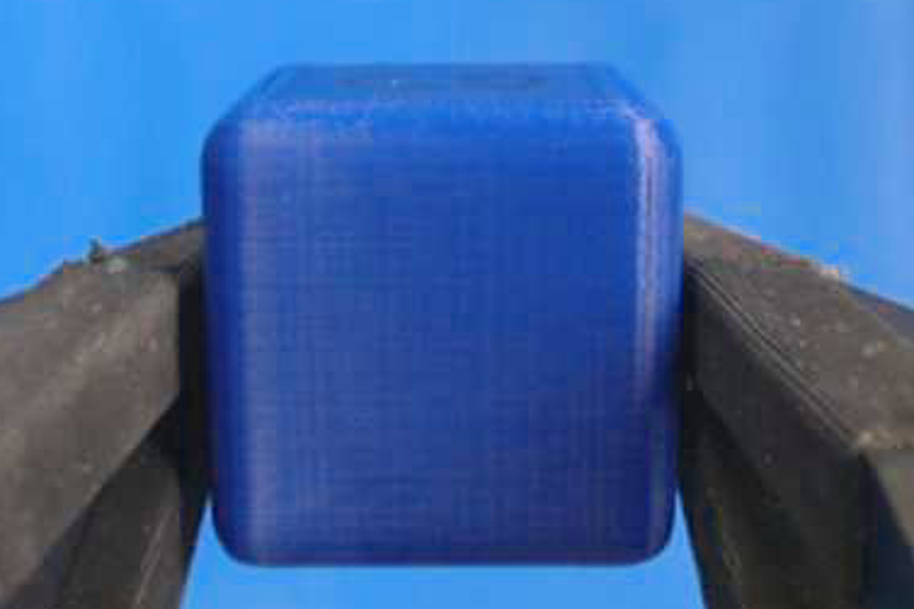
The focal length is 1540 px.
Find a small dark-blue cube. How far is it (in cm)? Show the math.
Position in the image: (444, 309)
Edge pixels: (205, 318), (680, 313)
Apparent size = sqrt((680 - 205)**2 + (318 - 313)**2) = 475 px
Real size ~ 4.1 cm
Distance from the camera = focal length * real size / apparent size = 1540 * 4.1 / 475 = 13.3 cm
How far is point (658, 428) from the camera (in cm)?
13.3
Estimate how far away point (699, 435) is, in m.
0.145
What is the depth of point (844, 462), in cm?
9.9
